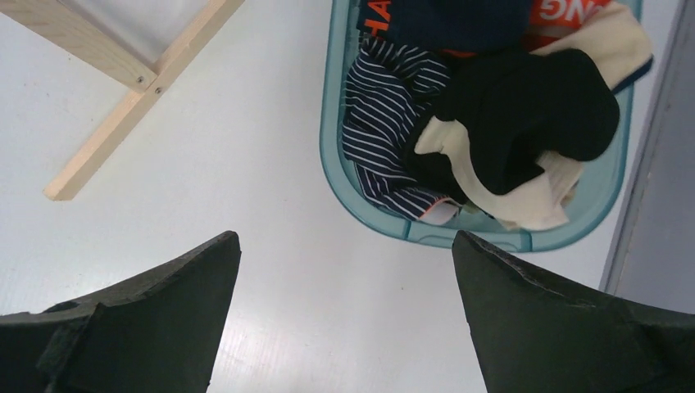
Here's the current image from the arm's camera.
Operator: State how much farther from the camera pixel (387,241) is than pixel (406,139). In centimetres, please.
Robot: 6.7 cm
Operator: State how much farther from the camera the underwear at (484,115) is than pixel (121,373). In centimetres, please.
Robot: 17.7 cm
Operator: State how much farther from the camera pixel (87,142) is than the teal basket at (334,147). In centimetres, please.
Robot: 4.5 cm
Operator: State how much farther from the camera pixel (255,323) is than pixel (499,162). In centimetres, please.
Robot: 10.0 cm
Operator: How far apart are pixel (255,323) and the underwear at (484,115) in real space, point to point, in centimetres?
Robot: 28.0 cm
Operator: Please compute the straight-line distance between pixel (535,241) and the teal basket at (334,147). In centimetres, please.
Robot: 17.6 cm
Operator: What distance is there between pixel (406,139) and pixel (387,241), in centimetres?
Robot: 11.4 cm
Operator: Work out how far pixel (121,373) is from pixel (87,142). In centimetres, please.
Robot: 32.5 cm
